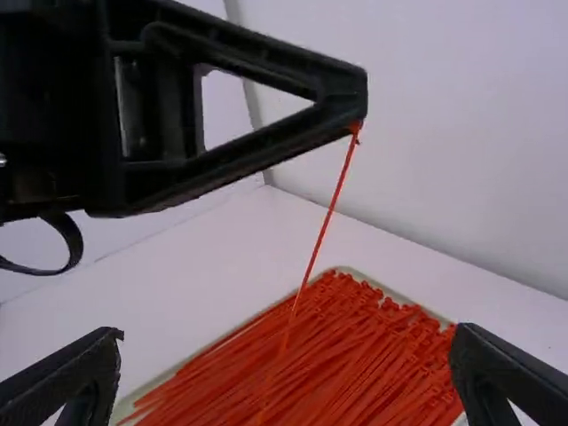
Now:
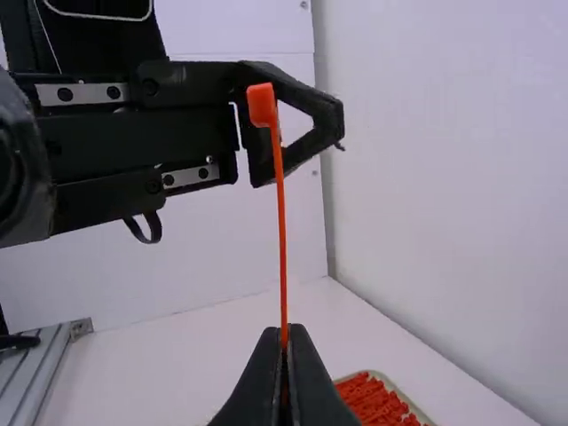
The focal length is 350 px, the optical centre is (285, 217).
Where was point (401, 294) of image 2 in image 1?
[348, 185]
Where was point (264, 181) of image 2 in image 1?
moved
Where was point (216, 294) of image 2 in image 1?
[145, 228]
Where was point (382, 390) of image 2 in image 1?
[353, 283]
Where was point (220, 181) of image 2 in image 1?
moved
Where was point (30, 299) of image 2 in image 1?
out of view
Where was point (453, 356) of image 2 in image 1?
[409, 235]
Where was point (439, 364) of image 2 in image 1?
[400, 245]
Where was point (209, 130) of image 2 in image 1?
moved
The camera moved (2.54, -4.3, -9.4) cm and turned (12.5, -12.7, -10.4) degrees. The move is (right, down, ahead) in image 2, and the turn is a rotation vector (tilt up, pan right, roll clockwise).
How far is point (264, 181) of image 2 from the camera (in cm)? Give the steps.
Match in image 1: it moved, so can't triangulate
Estimated depth ~ 18.8 cm
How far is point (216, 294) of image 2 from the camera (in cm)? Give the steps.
Match in image 1: (145, 228)
Lens distortion: small
Corrected for the turn = (145, 228) rotated by (-12.5, 12.7, 10.4) degrees = (220, 285)
Shift in y = 285 - 294 = -9 px, too small to triangulate
Estimated depth ~ 89.6 cm
